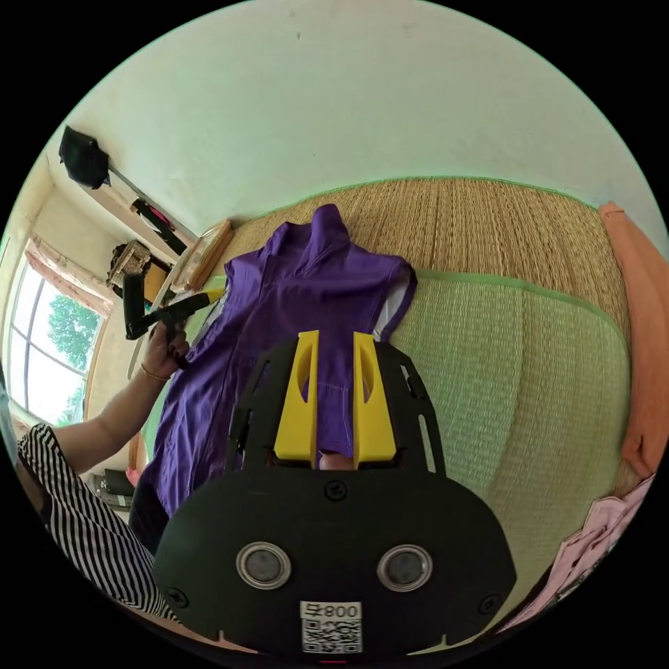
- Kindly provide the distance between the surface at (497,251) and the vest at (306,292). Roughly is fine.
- about 29 centimeters
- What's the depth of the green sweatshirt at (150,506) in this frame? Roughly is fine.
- I don't see the green sweatshirt anywhere in the frame.
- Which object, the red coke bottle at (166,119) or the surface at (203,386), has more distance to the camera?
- I can't see the red coke bottle here.
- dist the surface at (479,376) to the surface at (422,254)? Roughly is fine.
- about 19 centimeters
